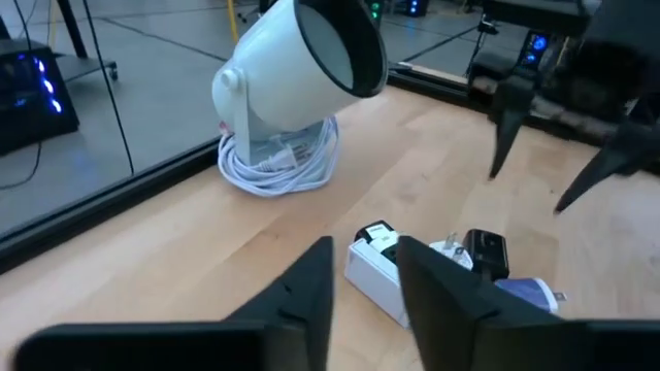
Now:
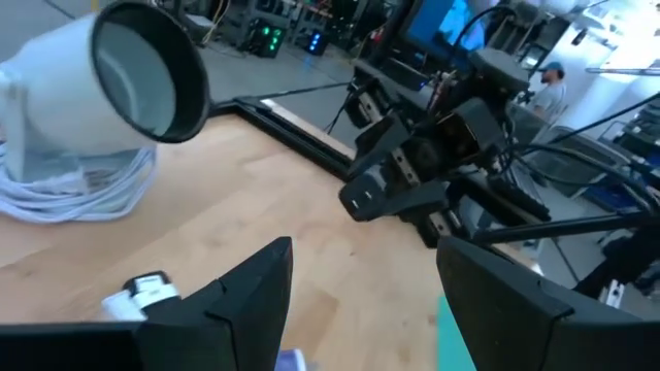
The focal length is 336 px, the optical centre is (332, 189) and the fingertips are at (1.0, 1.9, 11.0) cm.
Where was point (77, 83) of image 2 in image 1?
[295, 62]
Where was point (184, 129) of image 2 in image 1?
[368, 86]
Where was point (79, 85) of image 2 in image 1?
[297, 62]
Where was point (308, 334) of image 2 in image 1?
[538, 271]
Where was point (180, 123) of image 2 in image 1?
[361, 83]
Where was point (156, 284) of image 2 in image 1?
[383, 232]
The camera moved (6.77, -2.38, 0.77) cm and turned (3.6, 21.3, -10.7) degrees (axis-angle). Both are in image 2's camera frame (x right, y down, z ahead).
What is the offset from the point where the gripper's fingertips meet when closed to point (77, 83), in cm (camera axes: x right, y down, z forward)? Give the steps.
Match in image 1: (295, 62)
Lens distortion: small
With the camera's turn undone = (295, 62) rotated by (-3.6, -21.3, 10.7) degrees = (186, 57)
Parallax in x = 186 - 77 = 109 px
Pixels from centre = 186 - 332 = -146 px
Depth = (focal length * move right - pixels from centre * move ahead) / parallax = (336 * 6.77 - (-146) * 0.77) / 109 = (2274.72 - (-112.42)) / 109 = 2387.14 / 109 = 21.9 cm
Right of the camera ~ -16.9 cm
Down from the camera ~ -6.9 cm
From the fingertips = (right, down, depth) - fingertips = (-16.9, -6.9, 21.9) - (1.0, 1.9, 11.0) = (-17.9, -8.8, 10.9) cm
Between the fingers? no
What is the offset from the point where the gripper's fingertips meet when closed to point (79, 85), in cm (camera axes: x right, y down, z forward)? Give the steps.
Match in image 1: (297, 62)
Lens distortion: small
With the camera's turn undone = (297, 62) rotated by (-3.6, -21.3, 10.7) degrees = (188, 57)
Parallax in x = 188 - 79 = 109 px
Pixels from centre = 188 - 332 = -144 px
Depth = (focal length * move right - pixels from centre * move ahead) / parallax = (336 * 6.77 - (-144) * 0.77) / 109 = (2274.72 - (-110.88)) / 109 = 2385.6 / 109 = 21.9 cm
Right of the camera ~ -16.8 cm
Down from the camera ~ -6.9 cm
From the fingertips = (right, down, depth) - fingertips = (-16.8, -6.9, 21.9) - (1.0, 1.9, 11.0) = (-17.8, -8.8, 10.9) cm
Between the fingers? no
